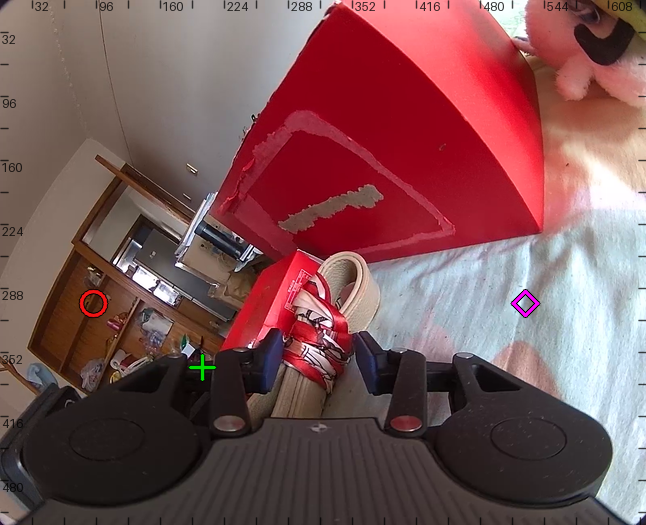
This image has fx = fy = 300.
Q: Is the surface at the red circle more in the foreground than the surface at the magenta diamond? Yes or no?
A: No
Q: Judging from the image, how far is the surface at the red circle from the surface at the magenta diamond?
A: roughly 2961 mm
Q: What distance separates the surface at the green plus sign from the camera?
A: I'd estimate 87 mm.
